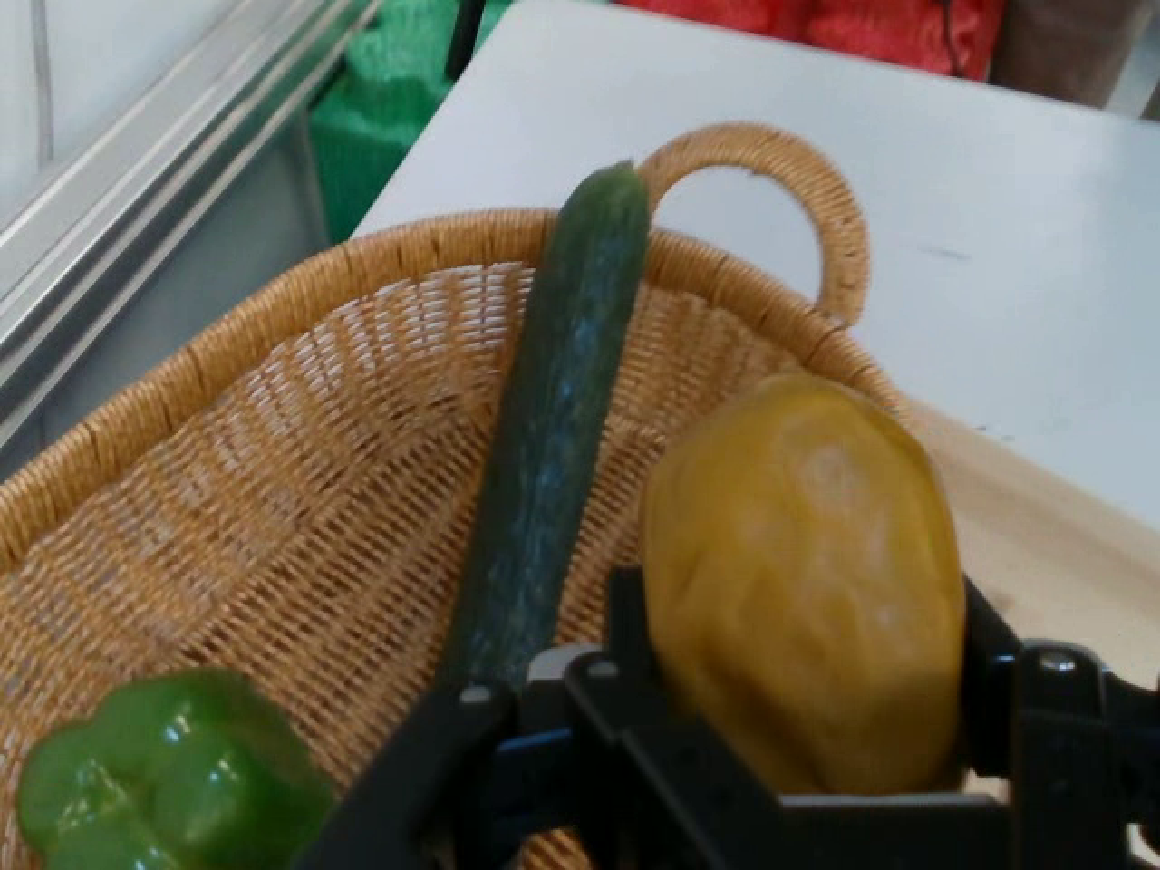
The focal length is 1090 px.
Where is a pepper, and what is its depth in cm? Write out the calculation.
Location: (164, 782)
Endpoints: (24, 769), (318, 769)
Span in the image = 318 - 24 = 294 px
Physical span ≈ 8.0 cm
Distance = focal length × physical span / span in the image = 1090 × 8.0 / 294 = 29.7 cm
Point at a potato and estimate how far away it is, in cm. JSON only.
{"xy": [809, 575], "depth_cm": 15.3}
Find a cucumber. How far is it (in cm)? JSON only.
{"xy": [553, 417], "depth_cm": 37.5}
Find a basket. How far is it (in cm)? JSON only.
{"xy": [272, 470], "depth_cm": 41.7}
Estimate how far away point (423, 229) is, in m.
0.430
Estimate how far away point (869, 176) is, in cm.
61.6
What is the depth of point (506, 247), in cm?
44.2
